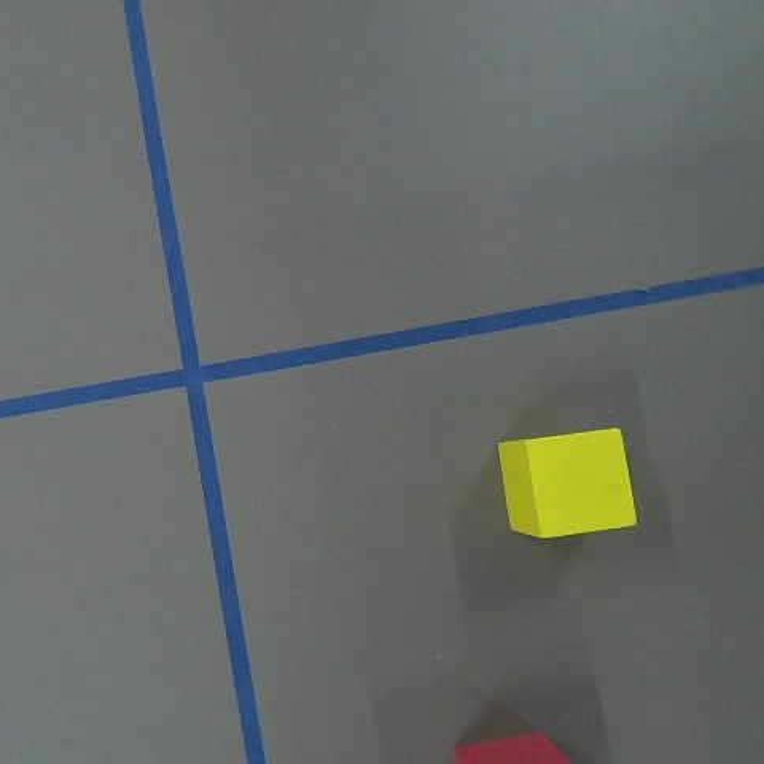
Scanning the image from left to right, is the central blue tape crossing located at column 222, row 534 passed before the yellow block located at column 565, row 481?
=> Yes
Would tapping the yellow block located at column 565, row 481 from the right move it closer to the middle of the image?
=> Yes
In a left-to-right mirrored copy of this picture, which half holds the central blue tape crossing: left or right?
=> Right
